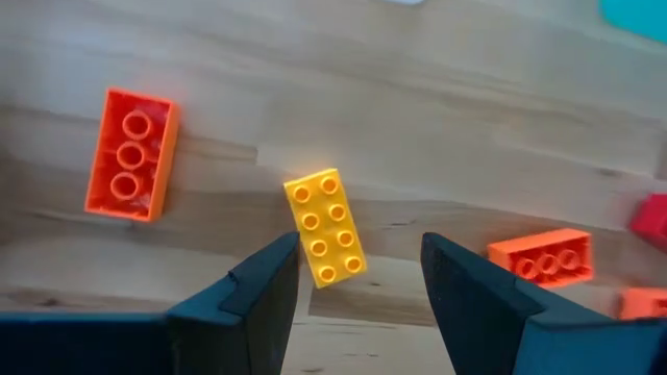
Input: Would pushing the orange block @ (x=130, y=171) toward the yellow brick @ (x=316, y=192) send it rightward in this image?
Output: yes
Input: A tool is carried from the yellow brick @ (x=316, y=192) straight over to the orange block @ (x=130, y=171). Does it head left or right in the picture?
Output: left
